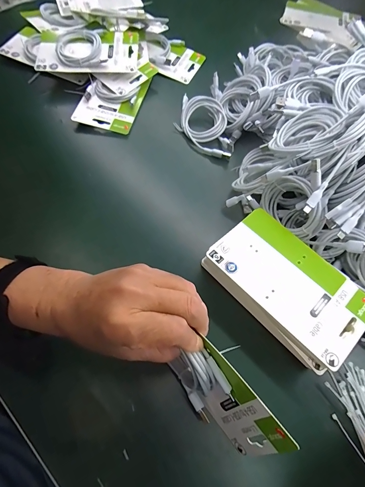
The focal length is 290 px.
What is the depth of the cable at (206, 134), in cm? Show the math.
Opposite edges: (204, 95), (204, 154)
Real size ≈ 10.2 cm
Size in the image = 154 - 95 = 59 px
Distance from the camera = focal length · real size / size in the image = 290 · 10.2 / 59 = 50.1 cm
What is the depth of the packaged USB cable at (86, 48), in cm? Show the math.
Opposite edges: (37, 51), (137, 51)
Real size ≈ 18.4 cm
Size in the image = 137 - 37 = 100 px
Distance from the camera = focal length · real size / size in the image = 290 · 18.4 / 100 = 53.4 cm
